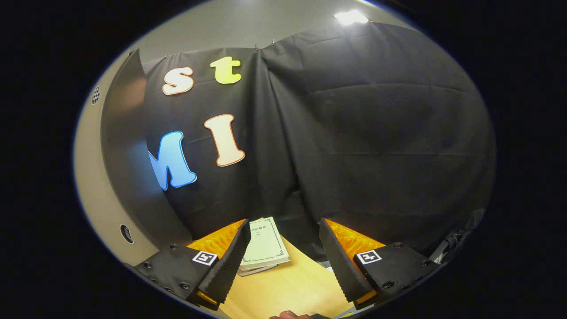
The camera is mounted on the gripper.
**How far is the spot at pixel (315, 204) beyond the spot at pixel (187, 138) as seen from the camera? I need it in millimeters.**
155

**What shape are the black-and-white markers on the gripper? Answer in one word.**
Square

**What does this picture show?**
A gripper with black and orange fingers is over a wooden table with a pale green-covered item on it, in front of a black cloth with colourful letters on it.

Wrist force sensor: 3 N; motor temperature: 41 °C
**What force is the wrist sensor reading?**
3 N

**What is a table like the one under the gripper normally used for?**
It is used for putting things on or working at.

